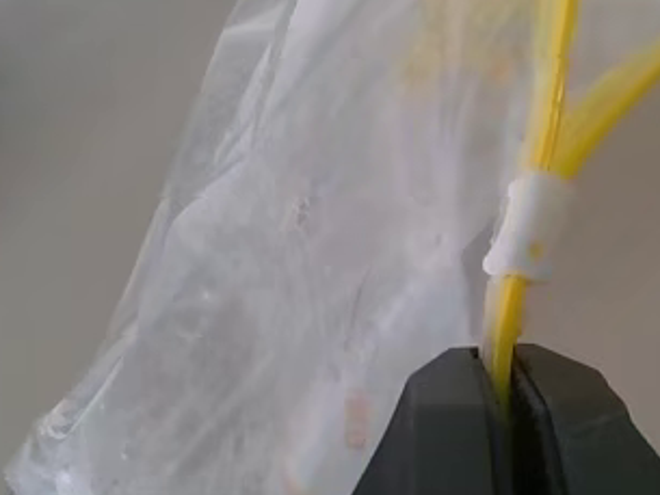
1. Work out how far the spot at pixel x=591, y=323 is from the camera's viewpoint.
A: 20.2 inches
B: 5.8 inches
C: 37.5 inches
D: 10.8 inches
B: 5.8 inches
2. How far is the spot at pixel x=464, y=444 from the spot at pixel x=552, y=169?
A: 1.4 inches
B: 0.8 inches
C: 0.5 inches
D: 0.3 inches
A: 1.4 inches
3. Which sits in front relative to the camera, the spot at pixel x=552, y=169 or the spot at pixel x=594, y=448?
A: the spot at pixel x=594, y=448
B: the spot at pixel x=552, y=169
A: the spot at pixel x=594, y=448
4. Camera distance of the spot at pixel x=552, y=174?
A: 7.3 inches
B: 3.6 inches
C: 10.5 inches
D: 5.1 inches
B: 3.6 inches
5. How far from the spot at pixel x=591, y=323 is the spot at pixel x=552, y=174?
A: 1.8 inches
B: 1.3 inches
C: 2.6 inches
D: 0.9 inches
C: 2.6 inches
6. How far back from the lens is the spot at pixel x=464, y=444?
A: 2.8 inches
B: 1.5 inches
A: 2.8 inches
